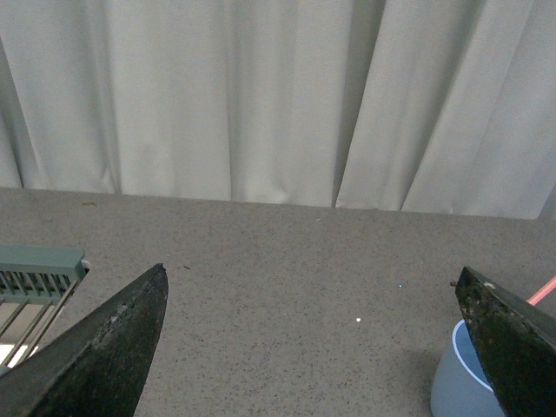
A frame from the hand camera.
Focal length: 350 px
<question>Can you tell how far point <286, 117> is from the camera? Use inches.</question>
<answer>22.0</answer>
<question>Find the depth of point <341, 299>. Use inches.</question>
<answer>18.2</answer>
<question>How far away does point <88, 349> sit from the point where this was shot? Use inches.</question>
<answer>2.6</answer>
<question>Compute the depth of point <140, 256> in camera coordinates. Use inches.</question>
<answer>20.1</answer>
